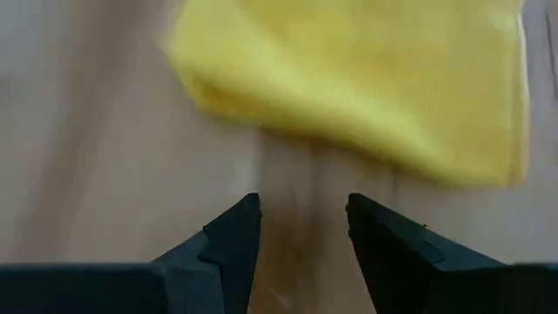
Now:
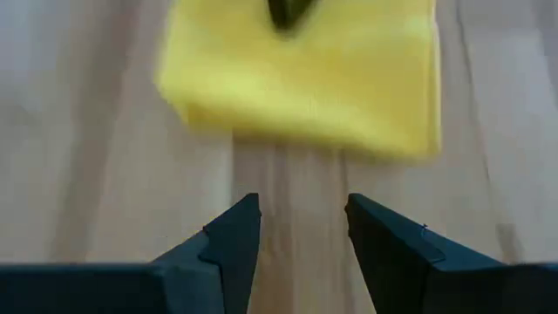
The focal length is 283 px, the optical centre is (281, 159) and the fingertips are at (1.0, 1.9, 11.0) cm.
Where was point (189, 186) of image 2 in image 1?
[199, 182]
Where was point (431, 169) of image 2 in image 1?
[509, 198]
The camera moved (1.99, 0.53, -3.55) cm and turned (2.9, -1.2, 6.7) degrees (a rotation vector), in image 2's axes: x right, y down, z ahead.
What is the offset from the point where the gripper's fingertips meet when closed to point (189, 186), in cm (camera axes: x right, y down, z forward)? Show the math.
Same point in image 1: (199, 182)
Lens distortion: small
Corrected for the turn = (199, 182) rotated by (-2.9, 1.2, -6.7) degrees = (209, 205)
Disparity in x = 209 - 189 = 20 px
Pixels from centre = 209 - 281 = -72 px
Depth = (focal length * move right - pixels from centre * move ahead) / disparity = (283 * 1.99 - (-72) * (-3.55)) / 20 = (563.17 - 255.6) / 20 = 307.57 / 20 = 15.4 cm
Right of the camera = (x - centre x) * depth / focal length = (189 - 281) * 15.4 / 283 = -5.0 cm
Down from the camera = (y - centre y) * depth / focal length = (186 - 159) * 15.4 / 283 = 1.5 cm
Offset = (right, down, depth) - fingertips = (-5.0, 1.5, 15.4) - (1.0, 1.9, 11.0) = (-6.0, -0.4, 4.4) cm
If I closed now, would that point be between the fingertips? no
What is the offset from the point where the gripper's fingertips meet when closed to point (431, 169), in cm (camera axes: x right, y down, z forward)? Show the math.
Same point in image 1: (509, 198)
Lens distortion: small
Corrected for the turn = (509, 198) rotated by (-2.9, 1.2, -6.7) degrees = (524, 186)
Disparity in x = 524 - 431 = 93 px
Pixels from centre = 524 - 281 = 243 px
Depth = (focal length * move right - pixels from centre * move ahead) / disparity = (283 * 1.99 - 243 * (-3.55)) / 93 = (563.17 - (-862.65)) / 93 = 1425.82 / 93 = 15.3 cm
Right of the camera = (x - centre x) * depth / focal length = (431 - 281) * 15.3 / 283 = 8.1 cm
Down from the camera = (y - centre y) * depth / focal length = (169 - 159) * 15.3 / 283 = 0.5 cm
Offset = (right, down, depth) - fingertips = (8.1, 0.5, 15.3) - (1.0, 1.9, 11.0) = (7.1, -1.4, 4.3) cm
If I closed now, would that point be between the fingertips? no
